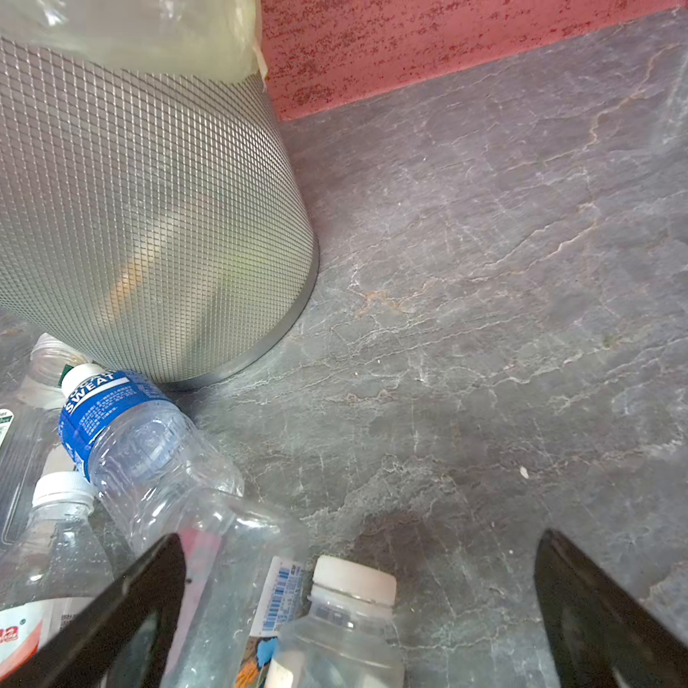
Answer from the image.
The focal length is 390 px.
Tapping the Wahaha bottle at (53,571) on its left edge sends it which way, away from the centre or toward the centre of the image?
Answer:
Toward the centre
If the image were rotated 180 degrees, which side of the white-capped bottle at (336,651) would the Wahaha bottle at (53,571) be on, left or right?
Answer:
Right
